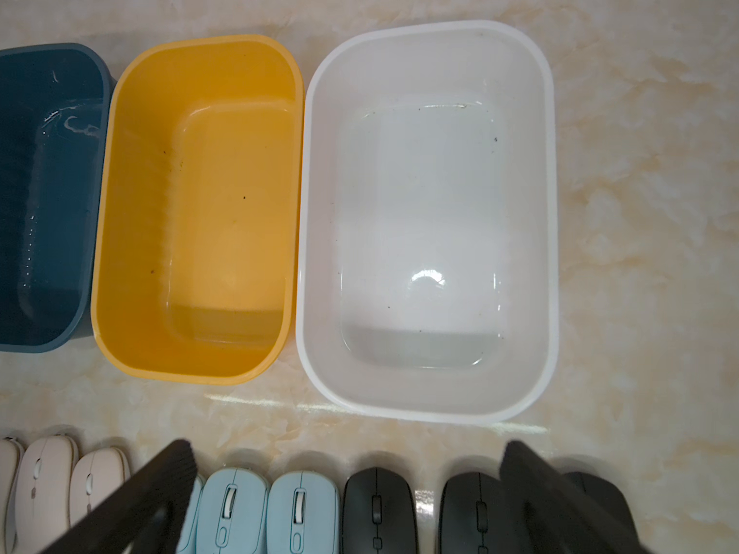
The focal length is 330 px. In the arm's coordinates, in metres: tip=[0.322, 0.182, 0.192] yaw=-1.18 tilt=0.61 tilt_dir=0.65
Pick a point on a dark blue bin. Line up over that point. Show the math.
Dark blue bin: at (19, 201)
Going straight down, the gripper lands at: (386, 375)
Gap right in the image ≈ -0.373 m
Gap up in the image ≈ 0.148 m
Image right, in the arm's axes = (cos(yaw), sin(yaw)) = (cos(-1.18), sin(-1.18)) = (0.381, -0.925)
Image up, in the arm's axes = (-sin(yaw), cos(yaw)) = (0.925, 0.381)
Move = gap right × image right + gap up × image up = -0.373 × (0.381, -0.925) + 0.148 × (0.925, 0.381) = (-0.005, 0.401) m
Goal = tip + move = (0.322, 0.182) + (-0.005, 0.401) = (0.317, 0.583) m
Distance to move = √((-0.005)² + 0.401²) = 0.401 m
Lined up before moving (within 0.02 m)? 0.401 ≥ 0.02, so no
